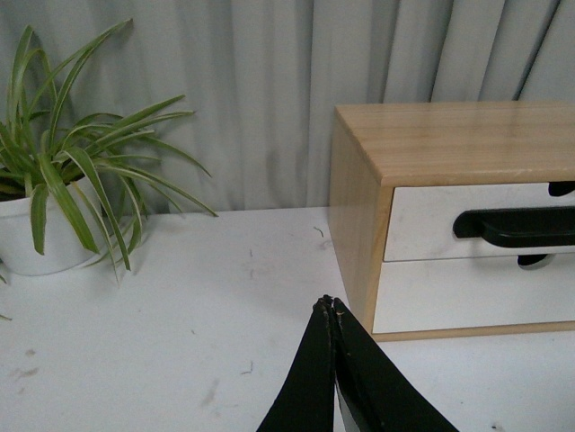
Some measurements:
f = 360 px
Looking at this photo, what's the depth of the spot at (381, 206)?
=> Approximately 315 mm
What's the z-distance of the spot at (131, 407) from the camera?
=> Approximately 345 mm
So which is further, the spot at (115, 31) or the spot at (169, 230)?
=> The spot at (169, 230)
More than 500 mm between the camera and the spot at (491, 247)? True or false?
=> False
